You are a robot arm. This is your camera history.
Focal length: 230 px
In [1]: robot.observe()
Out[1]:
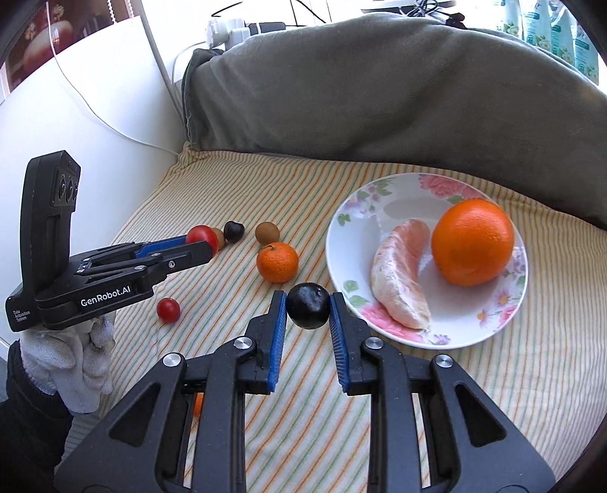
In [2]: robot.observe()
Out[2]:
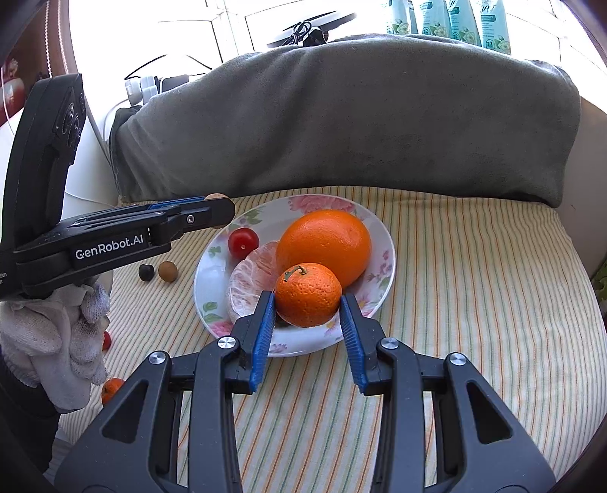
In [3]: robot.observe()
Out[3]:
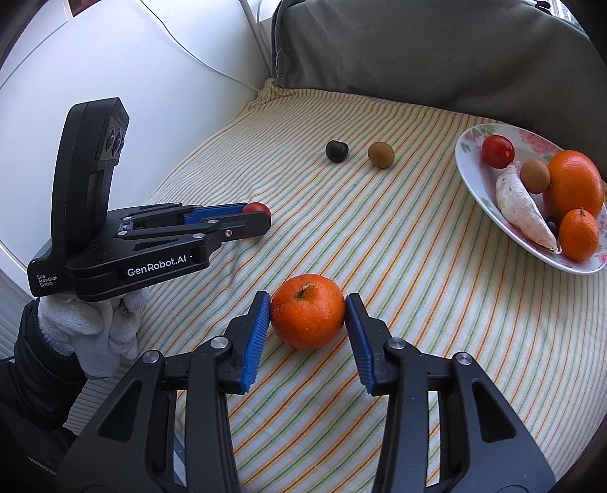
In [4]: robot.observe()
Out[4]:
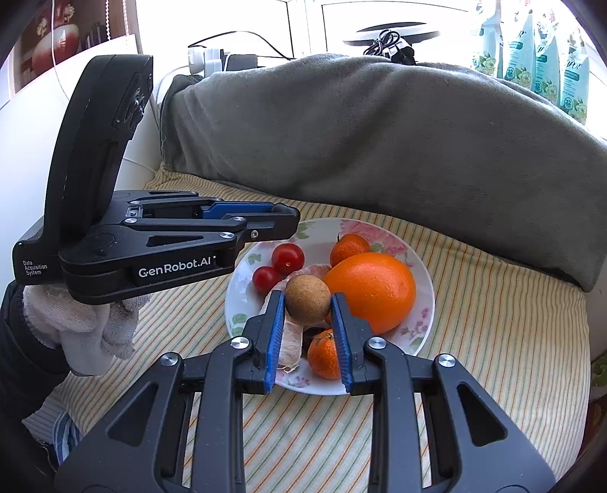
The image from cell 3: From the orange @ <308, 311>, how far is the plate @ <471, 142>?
19.9 centimetres.

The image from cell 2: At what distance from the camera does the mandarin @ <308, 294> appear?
11.0 centimetres.

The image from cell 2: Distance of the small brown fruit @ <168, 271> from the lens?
23.9 centimetres.

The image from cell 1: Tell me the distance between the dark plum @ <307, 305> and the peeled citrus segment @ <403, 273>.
7.7 centimetres.

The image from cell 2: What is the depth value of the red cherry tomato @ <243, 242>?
21.1 centimetres.

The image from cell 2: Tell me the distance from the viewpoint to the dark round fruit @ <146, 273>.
25.3 centimetres.

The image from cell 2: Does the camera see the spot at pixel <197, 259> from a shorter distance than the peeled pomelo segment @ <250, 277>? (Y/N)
N.

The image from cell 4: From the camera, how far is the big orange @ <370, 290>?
14.9 centimetres.

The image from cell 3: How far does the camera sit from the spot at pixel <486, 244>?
12.9 centimetres.

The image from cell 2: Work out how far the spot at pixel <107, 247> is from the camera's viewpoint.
6.7 centimetres.

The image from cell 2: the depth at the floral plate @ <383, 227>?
19.5 centimetres.

